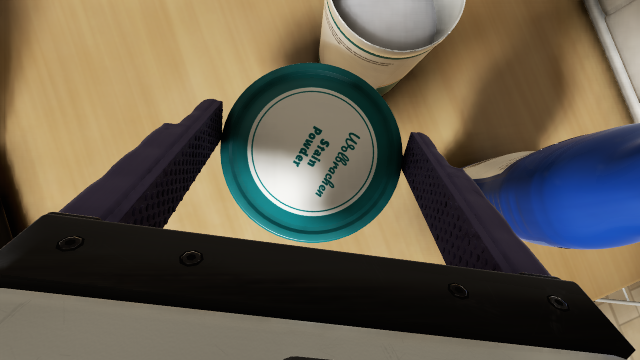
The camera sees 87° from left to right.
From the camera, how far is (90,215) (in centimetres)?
9.2

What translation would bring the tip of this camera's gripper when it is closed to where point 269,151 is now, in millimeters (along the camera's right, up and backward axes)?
(-28, -10, 4)

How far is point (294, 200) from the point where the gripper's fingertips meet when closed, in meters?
0.04

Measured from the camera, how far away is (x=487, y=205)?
13.7 cm

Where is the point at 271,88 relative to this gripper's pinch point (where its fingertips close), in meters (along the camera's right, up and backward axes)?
(-0.027, 0.028, 0.000)

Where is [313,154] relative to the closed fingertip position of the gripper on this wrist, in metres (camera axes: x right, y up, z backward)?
(-0.001, -0.012, 0.002)

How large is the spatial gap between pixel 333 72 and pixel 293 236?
0.10m

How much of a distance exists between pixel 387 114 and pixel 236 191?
102 millimetres

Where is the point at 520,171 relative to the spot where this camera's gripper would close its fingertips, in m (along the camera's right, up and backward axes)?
(0.131, -0.022, -0.012)

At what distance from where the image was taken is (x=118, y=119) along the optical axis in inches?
13.35

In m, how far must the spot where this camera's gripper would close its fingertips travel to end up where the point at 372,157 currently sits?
0.04

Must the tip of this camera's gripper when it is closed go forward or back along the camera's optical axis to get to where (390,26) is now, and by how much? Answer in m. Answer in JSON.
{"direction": "forward", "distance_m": 0.082}

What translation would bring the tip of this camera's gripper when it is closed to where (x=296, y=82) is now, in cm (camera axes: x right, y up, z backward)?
(-1.2, 3.2, -0.2)

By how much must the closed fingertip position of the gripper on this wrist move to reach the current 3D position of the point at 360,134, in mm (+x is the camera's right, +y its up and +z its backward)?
(27, 1, -2)

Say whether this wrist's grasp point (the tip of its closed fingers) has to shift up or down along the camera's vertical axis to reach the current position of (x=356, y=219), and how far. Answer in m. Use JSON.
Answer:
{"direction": "down", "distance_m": 0.051}

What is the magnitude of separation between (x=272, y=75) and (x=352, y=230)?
4.12 inches

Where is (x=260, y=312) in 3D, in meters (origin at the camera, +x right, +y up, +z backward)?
(-0.011, -0.025, -0.064)

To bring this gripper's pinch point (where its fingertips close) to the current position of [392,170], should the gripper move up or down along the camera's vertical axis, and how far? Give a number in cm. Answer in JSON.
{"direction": "down", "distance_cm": 2.1}

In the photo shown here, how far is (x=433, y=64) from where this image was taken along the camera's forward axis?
0.38 meters

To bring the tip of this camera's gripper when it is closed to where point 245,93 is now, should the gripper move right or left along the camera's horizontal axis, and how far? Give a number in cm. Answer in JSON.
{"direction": "left", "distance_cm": 4.2}
